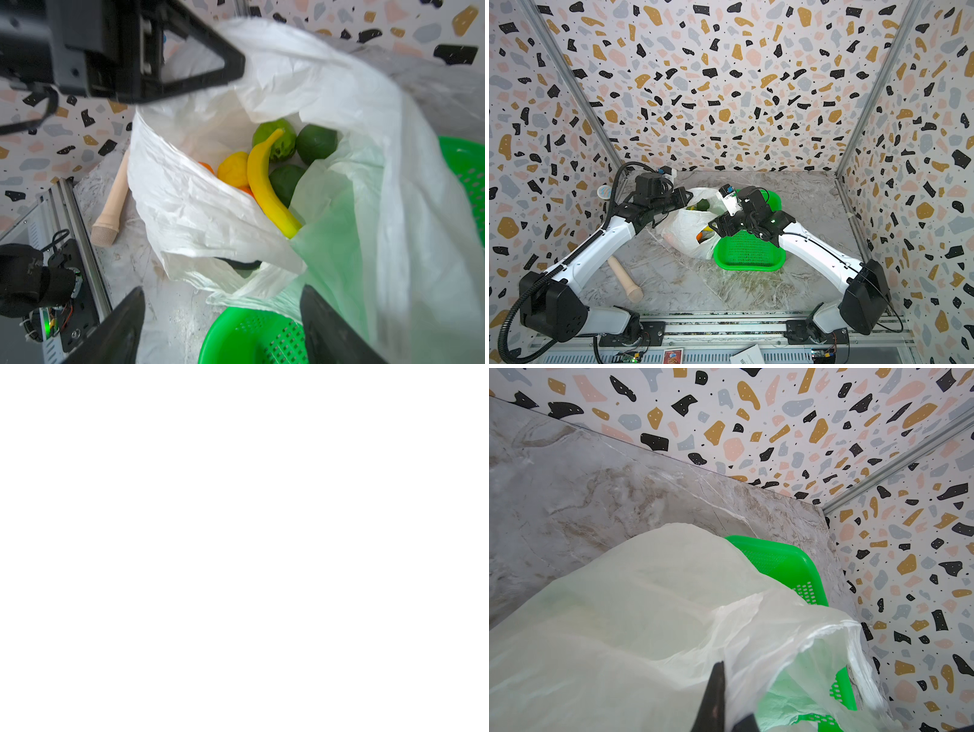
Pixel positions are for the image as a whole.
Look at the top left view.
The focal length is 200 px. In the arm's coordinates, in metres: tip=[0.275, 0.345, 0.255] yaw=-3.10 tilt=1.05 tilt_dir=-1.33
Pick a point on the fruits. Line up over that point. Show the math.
Fruits: pixel (264, 177)
Where the gripper would land: (258, 304)
Offset right in the picture ≈ 0.011 m
Offset up in the picture ≈ 0.154 m
Picture right, in the arm's axes = (cos(yaw), sin(yaw)) = (cos(-3.10), sin(-3.10)) = (-0.999, -0.042)
Picture up, in the arm's axes = (-sin(yaw), cos(yaw)) = (0.042, -0.999)
Move = offset right × picture right + offset up × picture up = 0.011 × (-0.999, -0.042) + 0.154 × (0.042, -0.999) = (-0.005, -0.154) m
New position = tip + move = (0.275, 0.345) + (-0.005, -0.154) = (0.270, 0.191) m
Distance to move = √((-0.005)² + (-0.154)²) = 0.154 m
Lined up before moving (within 0.02 m)? 0.154 ≥ 0.02, so no
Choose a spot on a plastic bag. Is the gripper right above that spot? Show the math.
Plastic bag: pixel (187, 204)
Where the gripper would land: (258, 304)
Offset right in the picture ≈ -0.027 m
Offset up in the picture ≈ 0.053 m
Picture right, in the arm's axes = (cos(yaw), sin(yaw)) = (cos(-3.10), sin(-3.10)) = (-0.999, -0.042)
Picture up, in the arm's axes = (-sin(yaw), cos(yaw)) = (0.042, -0.999)
Move = offset right × picture right + offset up × picture up = -0.027 × (-0.999, -0.042) + 0.053 × (0.042, -0.999) = (0.029, -0.052) m
New position = tip + move = (0.275, 0.345) + (0.029, -0.052) = (0.304, 0.293) m
Distance to move = √(0.029² + (-0.052)²) = 0.060 m
Lined up (within 0.02 m)? 0.060 ≥ 0.02, so no
